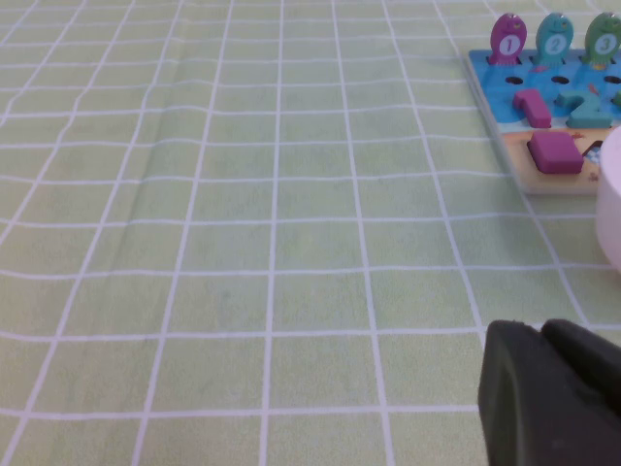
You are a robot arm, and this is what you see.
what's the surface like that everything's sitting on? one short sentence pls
it's a pale greenish-beige surface with a grid of light lines, like tiles.
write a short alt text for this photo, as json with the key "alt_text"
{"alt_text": "a mostly empty surface with a grid of pale lines, with part of a colorful toy puzzle board, a white rounded object and a dark object along the right side"}
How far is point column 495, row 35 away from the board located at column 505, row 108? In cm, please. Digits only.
7
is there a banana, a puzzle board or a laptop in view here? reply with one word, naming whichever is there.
puzzle
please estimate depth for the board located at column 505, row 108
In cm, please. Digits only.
42
